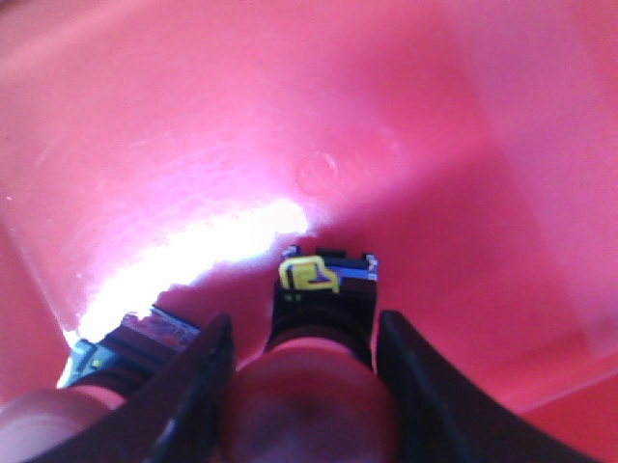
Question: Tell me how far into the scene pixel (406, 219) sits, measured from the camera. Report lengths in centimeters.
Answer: It's about 17.1 cm away.

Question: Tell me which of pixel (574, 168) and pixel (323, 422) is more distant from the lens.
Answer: Pixel (574, 168) is further.

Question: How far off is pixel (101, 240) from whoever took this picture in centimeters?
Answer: I'd say 18.0 cm.

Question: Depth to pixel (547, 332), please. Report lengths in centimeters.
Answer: Depth: 17.0 cm.

